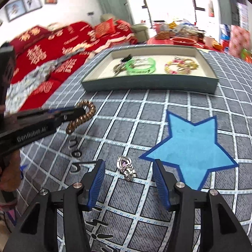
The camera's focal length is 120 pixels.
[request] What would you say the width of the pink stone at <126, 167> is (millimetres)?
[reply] The pink stone at <126, 167>: about 19 mm.
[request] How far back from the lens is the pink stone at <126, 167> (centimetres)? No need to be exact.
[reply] Close to 14 cm.
